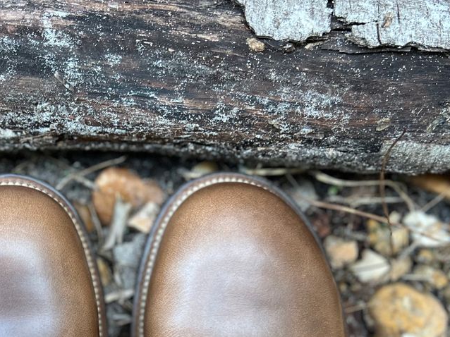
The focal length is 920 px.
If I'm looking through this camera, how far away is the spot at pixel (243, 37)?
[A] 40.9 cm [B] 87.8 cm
A

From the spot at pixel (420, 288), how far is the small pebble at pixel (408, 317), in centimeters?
1.9 cm

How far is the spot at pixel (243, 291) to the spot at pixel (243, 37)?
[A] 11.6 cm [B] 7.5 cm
A

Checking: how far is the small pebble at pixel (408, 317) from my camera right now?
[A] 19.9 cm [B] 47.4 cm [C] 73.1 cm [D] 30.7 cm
B

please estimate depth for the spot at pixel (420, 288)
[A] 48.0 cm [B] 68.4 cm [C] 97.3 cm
A

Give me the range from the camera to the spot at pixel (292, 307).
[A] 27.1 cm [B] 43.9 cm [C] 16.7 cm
B

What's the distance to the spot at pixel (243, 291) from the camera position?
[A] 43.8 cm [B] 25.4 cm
A

